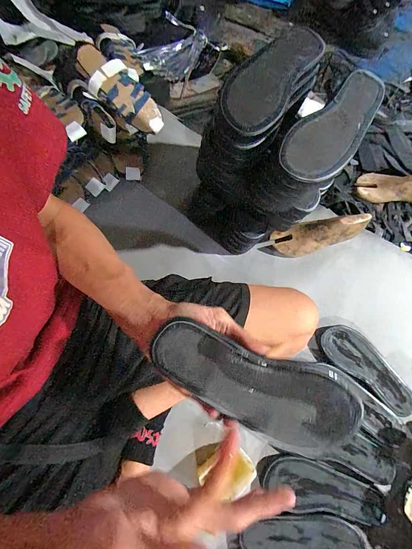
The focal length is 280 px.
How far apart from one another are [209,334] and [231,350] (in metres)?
0.028

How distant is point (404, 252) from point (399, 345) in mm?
245

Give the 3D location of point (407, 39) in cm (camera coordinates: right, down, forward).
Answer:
(79.8, -93.3, 112.2)

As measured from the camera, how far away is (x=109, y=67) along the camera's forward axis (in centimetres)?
63.5

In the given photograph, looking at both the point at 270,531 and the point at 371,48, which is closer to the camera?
the point at 270,531

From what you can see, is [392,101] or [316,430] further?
[392,101]

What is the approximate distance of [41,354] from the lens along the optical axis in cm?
36.5

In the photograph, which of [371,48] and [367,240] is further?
[371,48]

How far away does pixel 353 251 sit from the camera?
2.330 ft

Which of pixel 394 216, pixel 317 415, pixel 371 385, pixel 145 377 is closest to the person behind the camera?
pixel 317 415

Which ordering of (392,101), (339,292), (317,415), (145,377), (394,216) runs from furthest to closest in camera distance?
(392,101)
(394,216)
(339,292)
(145,377)
(317,415)

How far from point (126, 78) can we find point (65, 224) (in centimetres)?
48.2

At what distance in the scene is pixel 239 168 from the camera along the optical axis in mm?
686

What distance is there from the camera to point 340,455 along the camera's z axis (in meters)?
0.560

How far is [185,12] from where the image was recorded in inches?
42.27

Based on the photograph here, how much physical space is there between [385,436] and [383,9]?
4.120 feet

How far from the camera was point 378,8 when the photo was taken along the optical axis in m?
0.915

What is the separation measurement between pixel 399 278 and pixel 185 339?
63.6cm

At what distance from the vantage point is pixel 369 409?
0.590 metres

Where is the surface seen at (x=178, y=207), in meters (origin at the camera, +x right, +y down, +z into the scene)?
(-0.071, -0.174, 0.732)

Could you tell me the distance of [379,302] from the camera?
0.674 m

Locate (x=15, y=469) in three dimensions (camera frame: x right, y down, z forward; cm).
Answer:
(-24.9, 25.6, 36.9)

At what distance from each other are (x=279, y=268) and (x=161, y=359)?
1.592ft
